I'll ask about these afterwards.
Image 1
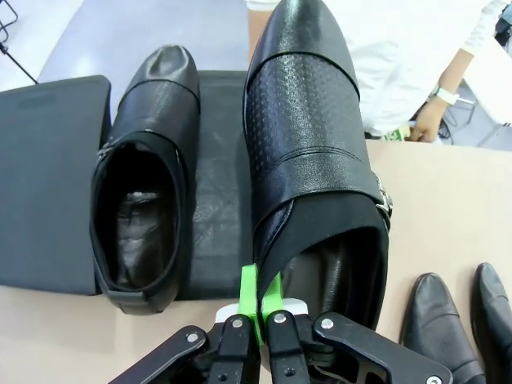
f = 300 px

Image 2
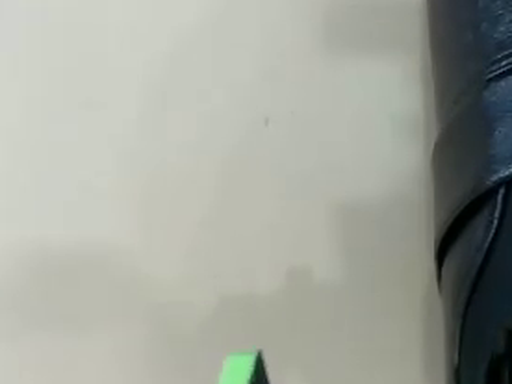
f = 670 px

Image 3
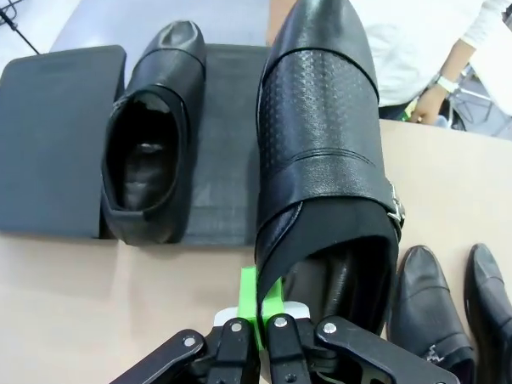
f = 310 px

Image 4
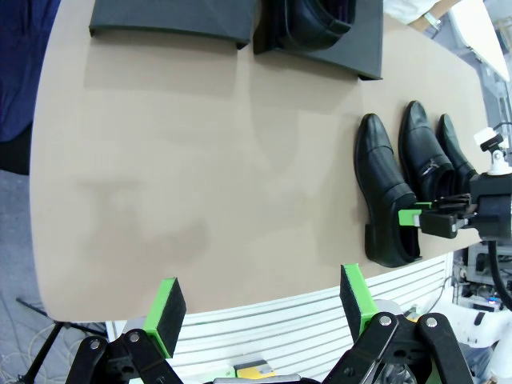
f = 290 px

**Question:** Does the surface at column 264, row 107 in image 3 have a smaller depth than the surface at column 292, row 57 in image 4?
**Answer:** Yes

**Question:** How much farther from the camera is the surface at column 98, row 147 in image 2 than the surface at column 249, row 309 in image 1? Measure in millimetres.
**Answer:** 108 millimetres

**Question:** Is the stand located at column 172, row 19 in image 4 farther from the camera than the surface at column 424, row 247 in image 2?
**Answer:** Yes

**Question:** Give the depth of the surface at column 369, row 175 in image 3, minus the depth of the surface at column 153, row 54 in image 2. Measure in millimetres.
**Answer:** -89 millimetres

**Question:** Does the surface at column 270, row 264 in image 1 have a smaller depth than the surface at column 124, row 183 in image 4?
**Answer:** Yes

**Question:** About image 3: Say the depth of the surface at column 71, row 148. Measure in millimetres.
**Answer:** Roughly 311 millimetres

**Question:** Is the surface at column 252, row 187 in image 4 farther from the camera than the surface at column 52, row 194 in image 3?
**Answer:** Yes

